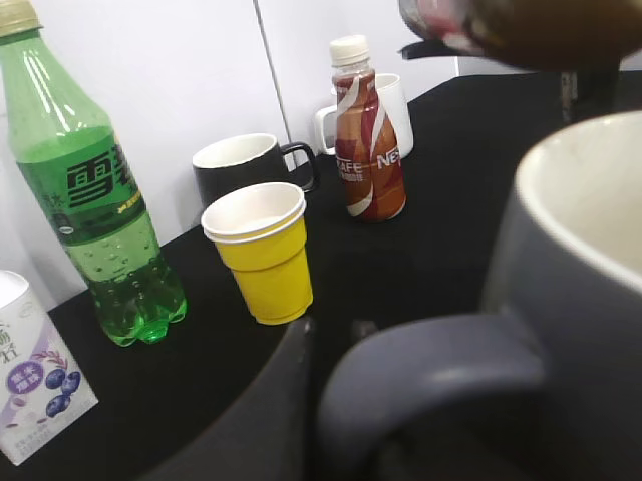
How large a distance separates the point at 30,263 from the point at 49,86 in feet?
0.604

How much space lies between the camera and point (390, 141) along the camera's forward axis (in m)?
0.426

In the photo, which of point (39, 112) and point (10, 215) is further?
point (10, 215)

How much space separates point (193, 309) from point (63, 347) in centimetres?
10.1

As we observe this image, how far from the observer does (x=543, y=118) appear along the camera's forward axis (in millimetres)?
570

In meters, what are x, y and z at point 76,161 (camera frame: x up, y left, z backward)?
(0.037, 0.144, -0.293)

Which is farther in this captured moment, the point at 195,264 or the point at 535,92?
the point at 535,92

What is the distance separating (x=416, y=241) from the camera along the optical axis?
0.399m

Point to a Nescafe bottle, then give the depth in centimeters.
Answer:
(366, 135), 41.5 centimeters

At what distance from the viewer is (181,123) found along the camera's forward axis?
1.612 ft

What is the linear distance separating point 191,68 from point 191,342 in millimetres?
279

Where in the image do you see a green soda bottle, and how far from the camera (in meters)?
(85, 191), 0.300 meters

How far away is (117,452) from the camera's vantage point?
0.272 metres

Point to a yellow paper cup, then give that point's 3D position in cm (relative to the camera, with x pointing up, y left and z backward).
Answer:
[259,256], at (-2.0, 3.9, -31.4)

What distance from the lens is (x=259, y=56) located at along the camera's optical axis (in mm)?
544

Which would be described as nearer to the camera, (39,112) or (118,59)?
(39,112)

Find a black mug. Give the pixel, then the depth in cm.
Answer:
(246,165), 42.4 cm

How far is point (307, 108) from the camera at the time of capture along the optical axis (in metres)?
0.610

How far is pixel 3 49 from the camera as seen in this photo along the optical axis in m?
0.276

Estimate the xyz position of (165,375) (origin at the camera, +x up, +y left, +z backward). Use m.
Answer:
(-0.097, 0.100, -0.319)
